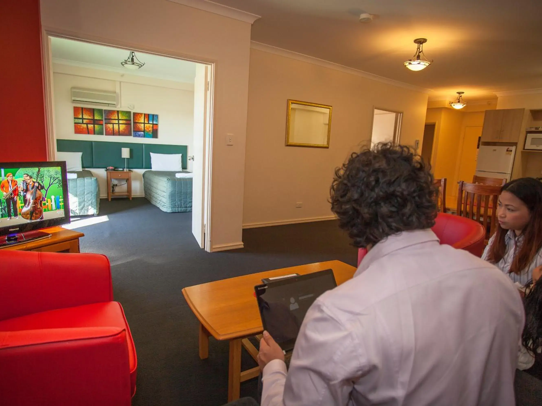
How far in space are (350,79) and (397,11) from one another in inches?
87.3

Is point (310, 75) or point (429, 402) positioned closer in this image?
point (429, 402)

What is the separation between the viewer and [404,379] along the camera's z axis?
0.54m

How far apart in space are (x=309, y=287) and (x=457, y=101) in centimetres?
658

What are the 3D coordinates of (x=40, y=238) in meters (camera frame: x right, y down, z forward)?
(-1.49, 0.23, 2.07)

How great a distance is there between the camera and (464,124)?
780 cm

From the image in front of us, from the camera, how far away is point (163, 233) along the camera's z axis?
4.20 metres

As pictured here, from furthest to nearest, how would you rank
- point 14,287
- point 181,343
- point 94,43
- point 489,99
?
point 489,99, point 94,43, point 181,343, point 14,287

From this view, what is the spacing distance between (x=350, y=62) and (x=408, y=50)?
0.96 meters

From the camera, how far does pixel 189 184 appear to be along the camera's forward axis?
5.42 meters

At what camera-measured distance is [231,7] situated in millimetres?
3097

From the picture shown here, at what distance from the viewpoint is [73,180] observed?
4.82 metres

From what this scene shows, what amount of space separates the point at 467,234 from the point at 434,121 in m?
6.41

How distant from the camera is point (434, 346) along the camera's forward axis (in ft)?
1.80

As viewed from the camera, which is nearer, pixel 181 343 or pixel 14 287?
pixel 14 287

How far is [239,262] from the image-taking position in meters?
3.30

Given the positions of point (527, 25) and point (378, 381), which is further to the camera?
point (527, 25)

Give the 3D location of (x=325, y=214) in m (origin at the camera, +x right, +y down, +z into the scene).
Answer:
(0.97, 0.20, 5.43)

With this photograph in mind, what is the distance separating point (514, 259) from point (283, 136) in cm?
352

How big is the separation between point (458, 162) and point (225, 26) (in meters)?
7.20

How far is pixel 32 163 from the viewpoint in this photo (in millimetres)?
2076

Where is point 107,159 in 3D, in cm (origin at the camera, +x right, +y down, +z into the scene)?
(-327, -87, 636)

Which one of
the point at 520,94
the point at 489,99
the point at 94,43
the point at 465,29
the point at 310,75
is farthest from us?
the point at 489,99
